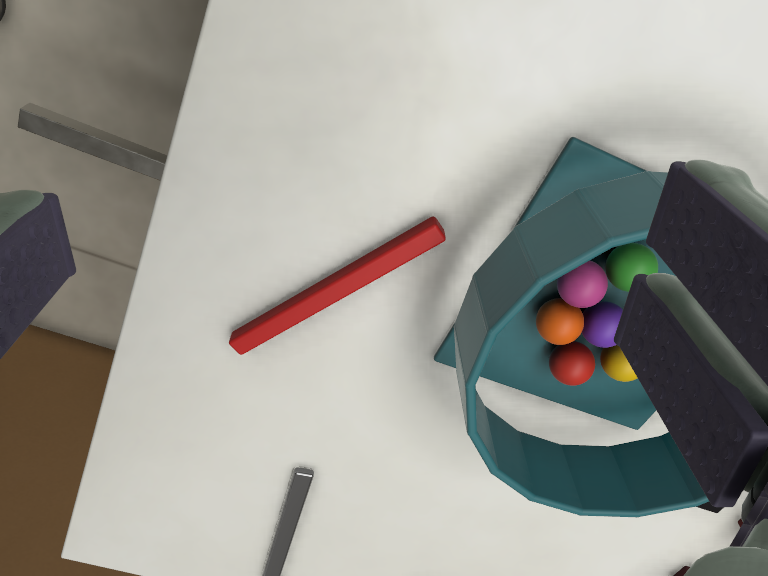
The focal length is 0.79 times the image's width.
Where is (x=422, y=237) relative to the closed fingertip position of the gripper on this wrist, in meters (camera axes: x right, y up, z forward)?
(0.025, 0.017, 0.188)

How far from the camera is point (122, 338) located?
1.199 ft

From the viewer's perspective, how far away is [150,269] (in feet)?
1.115

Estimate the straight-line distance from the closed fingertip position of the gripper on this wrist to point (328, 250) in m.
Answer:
0.207

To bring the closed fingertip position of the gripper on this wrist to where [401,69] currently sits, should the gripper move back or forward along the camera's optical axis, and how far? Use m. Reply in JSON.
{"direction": "forward", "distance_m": 0.154}

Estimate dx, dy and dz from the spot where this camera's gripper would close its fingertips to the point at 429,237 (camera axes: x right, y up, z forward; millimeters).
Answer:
(29, 17, 188)

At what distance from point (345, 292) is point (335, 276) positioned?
0.010m

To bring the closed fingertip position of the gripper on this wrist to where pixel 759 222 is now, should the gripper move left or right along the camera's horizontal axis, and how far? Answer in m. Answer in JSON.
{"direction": "right", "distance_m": 0.065}

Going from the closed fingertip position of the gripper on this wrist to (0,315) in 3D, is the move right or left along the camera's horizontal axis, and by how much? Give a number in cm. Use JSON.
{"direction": "left", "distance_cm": 6.0}

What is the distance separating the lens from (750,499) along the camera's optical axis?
0.333 feet

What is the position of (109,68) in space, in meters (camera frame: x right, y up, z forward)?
(-0.457, 0.365, 1.021)

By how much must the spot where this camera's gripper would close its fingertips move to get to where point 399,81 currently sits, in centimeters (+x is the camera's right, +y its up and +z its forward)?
(1.2, 8.7, 15.6)

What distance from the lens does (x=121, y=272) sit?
48.67 inches

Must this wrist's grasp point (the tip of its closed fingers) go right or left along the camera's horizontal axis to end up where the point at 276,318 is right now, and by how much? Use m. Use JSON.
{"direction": "left", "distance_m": 0.055}

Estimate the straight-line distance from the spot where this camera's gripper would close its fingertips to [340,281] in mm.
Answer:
203

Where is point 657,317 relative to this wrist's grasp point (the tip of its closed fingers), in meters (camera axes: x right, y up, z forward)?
(0.061, -0.015, -0.006)

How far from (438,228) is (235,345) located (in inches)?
5.36

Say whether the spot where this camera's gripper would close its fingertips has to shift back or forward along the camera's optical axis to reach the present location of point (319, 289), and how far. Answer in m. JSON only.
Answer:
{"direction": "forward", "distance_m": 0.206}

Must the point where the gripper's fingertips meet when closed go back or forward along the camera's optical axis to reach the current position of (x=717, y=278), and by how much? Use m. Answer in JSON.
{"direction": "back", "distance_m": 0.026}
